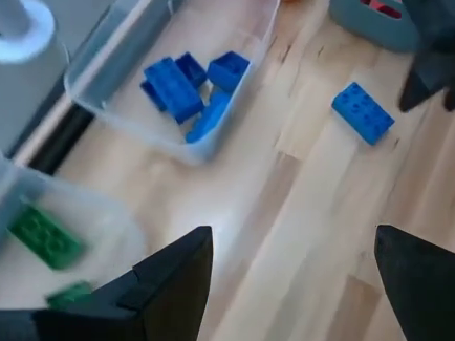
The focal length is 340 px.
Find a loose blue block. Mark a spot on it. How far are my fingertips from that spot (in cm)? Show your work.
Where the fingertips would meet: at (293, 243), depth ~ 11.0 cm
Loose blue block: at (363, 112), depth ~ 37.0 cm
Forward = object depth - fingertip depth = 37.0 - 11.0 = 26.0 cm
Right of the fingertips ~ 10.0 cm
Down from the fingertips ~ -9.6 cm
Total distance = sqrt(forward**2 + right**2 + down**2) = sqrt(26.0**2 + 10.0**2 + (-9.6)**2) = 29.5 cm
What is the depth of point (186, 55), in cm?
36.6
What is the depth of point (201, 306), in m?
0.095
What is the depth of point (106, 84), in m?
0.367
